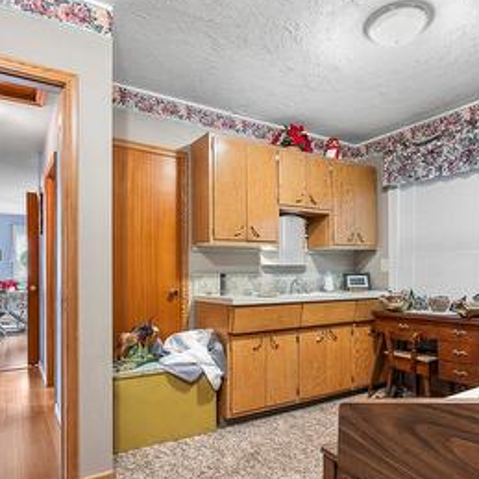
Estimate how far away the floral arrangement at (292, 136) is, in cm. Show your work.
Edge pixels: (272, 139), (313, 148)
Physical size ~ 38.1 cm
Apparent size = sqrt((313 - 272)**2 + (148 - 139)**2) = 42 px
Focal length ~ 390 px
Depth = focal length * physical size / apparent size = 390 * 38.1 / 42 = 353.8 cm
